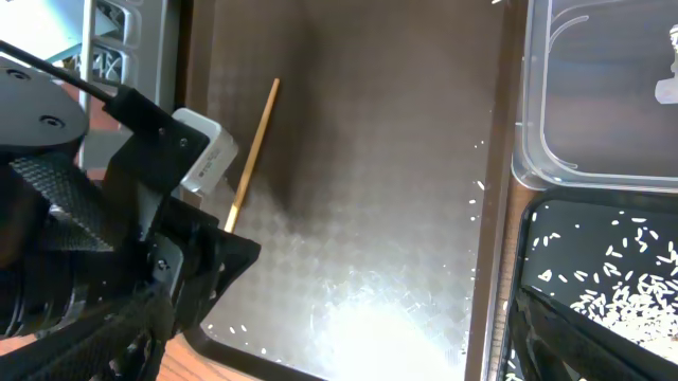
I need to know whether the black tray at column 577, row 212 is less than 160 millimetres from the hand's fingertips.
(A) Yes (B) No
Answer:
(B)
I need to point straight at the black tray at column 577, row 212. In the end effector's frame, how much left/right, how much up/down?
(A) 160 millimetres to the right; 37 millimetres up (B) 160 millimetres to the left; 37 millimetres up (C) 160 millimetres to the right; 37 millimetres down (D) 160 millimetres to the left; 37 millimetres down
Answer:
(C)
